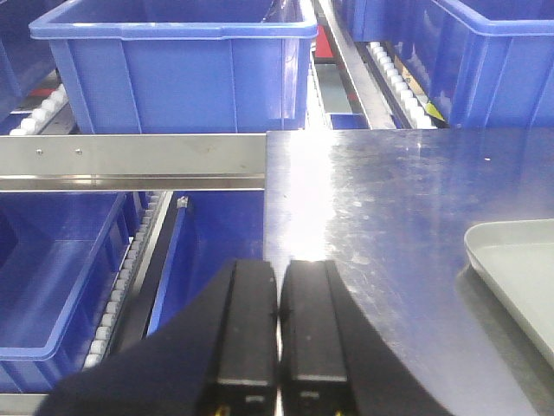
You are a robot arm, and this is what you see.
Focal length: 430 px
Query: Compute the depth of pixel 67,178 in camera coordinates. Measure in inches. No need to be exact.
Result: 25
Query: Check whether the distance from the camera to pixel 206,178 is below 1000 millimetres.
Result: Yes
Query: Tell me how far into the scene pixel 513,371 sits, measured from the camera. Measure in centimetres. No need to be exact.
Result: 25
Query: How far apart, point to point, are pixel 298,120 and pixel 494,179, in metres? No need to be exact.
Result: 0.26
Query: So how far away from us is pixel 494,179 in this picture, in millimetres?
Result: 457
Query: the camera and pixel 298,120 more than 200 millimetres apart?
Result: Yes
